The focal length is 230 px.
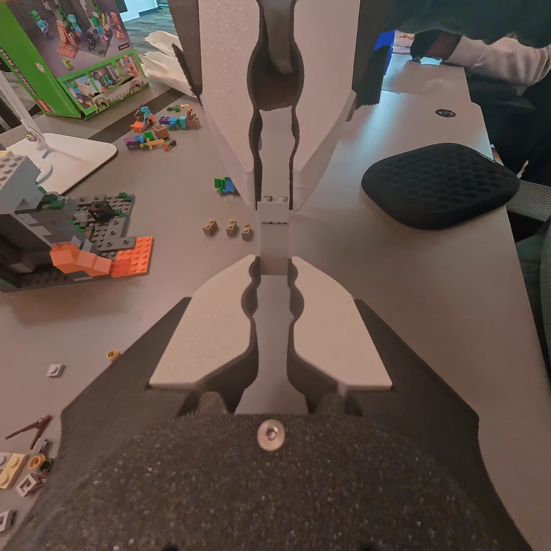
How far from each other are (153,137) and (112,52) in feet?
0.78

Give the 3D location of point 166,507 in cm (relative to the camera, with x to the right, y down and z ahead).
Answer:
(-1.9, 3.9, 3.9)

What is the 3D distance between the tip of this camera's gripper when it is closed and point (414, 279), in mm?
159

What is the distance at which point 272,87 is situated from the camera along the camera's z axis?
14.7 cm

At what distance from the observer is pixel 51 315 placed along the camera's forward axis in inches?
7.98

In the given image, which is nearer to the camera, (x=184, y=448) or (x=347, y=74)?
(x=184, y=448)

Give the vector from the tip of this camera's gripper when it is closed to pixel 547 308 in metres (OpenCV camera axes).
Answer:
(0.219, 0.035, 0.041)

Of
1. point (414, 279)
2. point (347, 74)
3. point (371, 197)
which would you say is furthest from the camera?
point (371, 197)

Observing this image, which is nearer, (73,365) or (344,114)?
(344,114)

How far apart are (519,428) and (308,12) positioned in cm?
26.6

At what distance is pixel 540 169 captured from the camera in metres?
0.73

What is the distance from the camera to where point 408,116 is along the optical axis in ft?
1.39

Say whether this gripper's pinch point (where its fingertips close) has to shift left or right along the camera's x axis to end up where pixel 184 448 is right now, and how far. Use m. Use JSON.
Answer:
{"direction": "left", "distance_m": 0.017}

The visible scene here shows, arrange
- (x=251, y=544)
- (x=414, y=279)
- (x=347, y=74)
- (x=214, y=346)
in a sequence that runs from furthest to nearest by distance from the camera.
(x=414, y=279) > (x=347, y=74) > (x=214, y=346) > (x=251, y=544)

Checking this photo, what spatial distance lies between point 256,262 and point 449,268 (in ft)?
0.71

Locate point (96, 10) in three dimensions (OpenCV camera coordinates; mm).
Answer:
(-303, -449, 391)

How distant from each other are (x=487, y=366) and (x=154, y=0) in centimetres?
724.5

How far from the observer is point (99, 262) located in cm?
21.7

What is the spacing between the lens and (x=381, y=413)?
57mm

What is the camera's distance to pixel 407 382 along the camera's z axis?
0.210 ft

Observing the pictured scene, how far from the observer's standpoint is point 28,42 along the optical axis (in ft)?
1.08

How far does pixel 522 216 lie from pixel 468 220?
0.478 feet

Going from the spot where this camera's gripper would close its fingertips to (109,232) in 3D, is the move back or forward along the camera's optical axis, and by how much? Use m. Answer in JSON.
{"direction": "forward", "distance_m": 0.107}

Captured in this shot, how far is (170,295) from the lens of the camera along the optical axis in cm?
21.4

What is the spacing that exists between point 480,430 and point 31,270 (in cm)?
39.0

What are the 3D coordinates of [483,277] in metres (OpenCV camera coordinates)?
(0.202, 0.002, 0.225)

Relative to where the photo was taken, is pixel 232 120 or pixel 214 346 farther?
pixel 232 120
